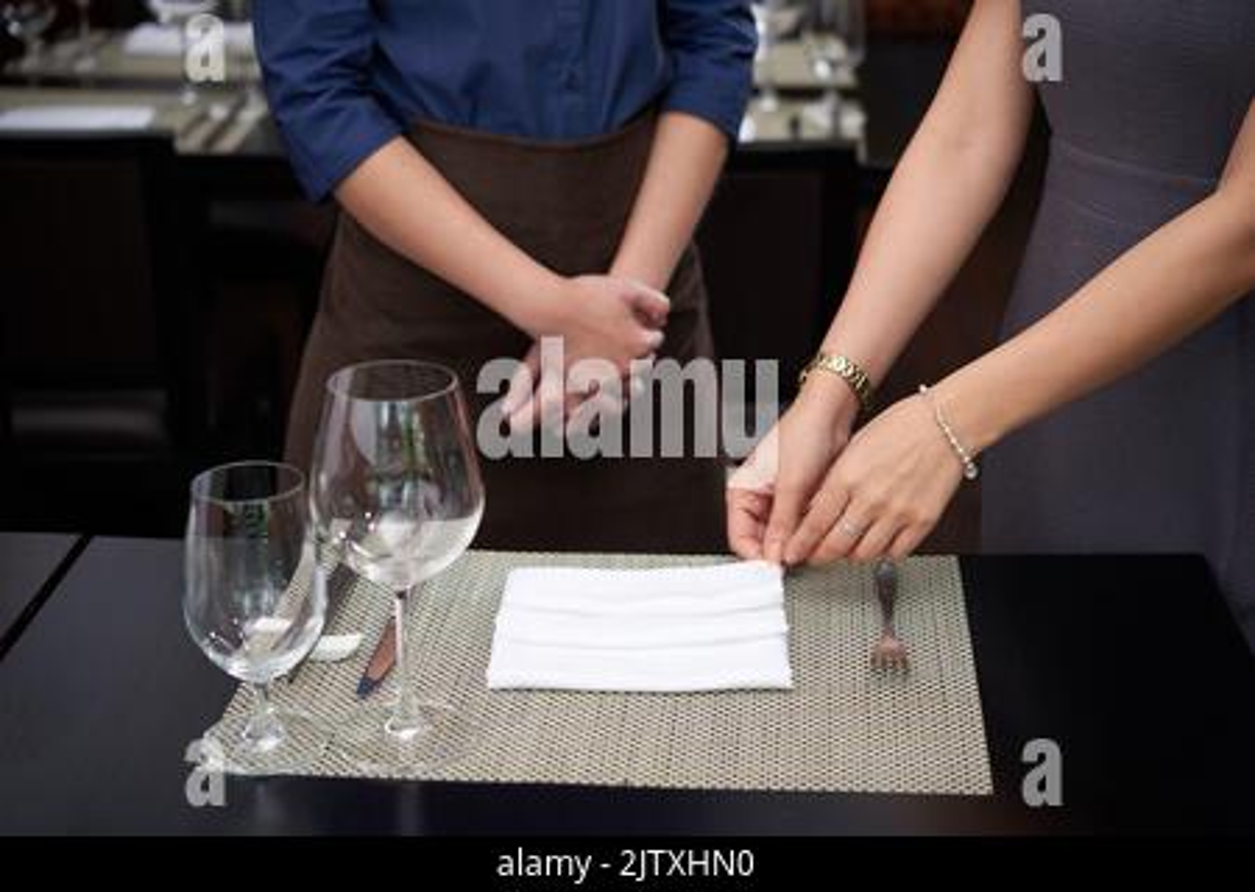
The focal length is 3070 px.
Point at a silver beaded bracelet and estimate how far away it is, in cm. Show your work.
Position in the image: (949, 436)
Edges: (921, 386), (974, 478)
Size in the image = √((974 − 921)² + (478 − 386)²) = 106 px
Real size ≈ 6.7 cm
Distance from the camera = focal length × real size ÷ size in the image = 3070 × 6.7 ÷ 106 = 194.0 cm
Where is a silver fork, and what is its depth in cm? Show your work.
Position in the image: (888, 631)
Edges: (885, 561), (891, 670)
Size in the image = √((891 − 885)² + (670 − 561)²) = 109 px
Real size ≈ 6.4 cm
Distance from the camera = focal length × real size ÷ size in the image = 3070 × 6.4 ÷ 109 = 180.3 cm
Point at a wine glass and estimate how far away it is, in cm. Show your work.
Position in the image: (397, 528)
Edges: (391, 363), (405, 767)
Size in the image = √((405 − 391)² + (767 − 363)²) = 404 px
Real size ≈ 22.8 cm
Distance from the camera = focal length × real size ÷ size in the image = 3070 × 22.8 ÷ 404 = 173.3 cm
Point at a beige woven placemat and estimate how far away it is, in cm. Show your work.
Position in the image: (684, 726)
Edges: (244, 692), (980, 703)
Size in the image = √((980 − 244)² + (703 − 692)²) = 736 px
Real size ≈ 42.0 cm
Distance from the camera = focal length × real size ÷ size in the image = 3070 × 42.0 ÷ 736 = 175.2 cm
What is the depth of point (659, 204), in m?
2.483
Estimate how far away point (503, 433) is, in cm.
250.8
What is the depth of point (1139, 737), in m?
1.725
